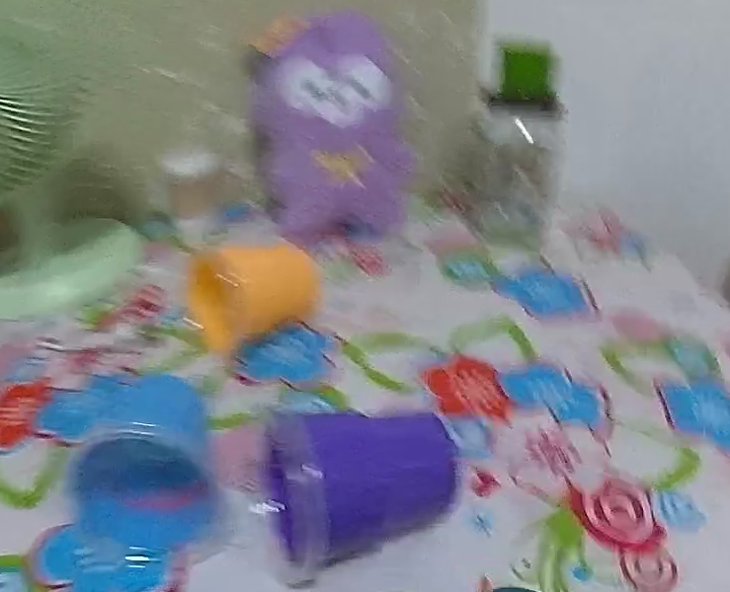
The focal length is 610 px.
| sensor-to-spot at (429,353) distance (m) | 0.404 |
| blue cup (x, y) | (146,479) |
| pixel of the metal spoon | metal spoon not visible |
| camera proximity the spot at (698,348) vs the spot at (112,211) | spot at (698,348) |
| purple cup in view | yes |
